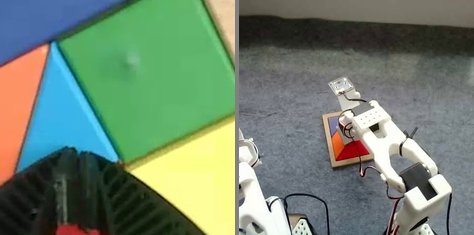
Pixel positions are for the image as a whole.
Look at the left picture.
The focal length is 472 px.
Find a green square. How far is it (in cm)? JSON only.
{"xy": [154, 66], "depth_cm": 11.4}
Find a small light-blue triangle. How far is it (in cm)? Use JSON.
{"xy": [59, 119], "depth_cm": 11.8}
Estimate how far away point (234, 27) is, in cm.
11.2
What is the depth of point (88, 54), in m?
0.113
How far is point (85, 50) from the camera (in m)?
0.113
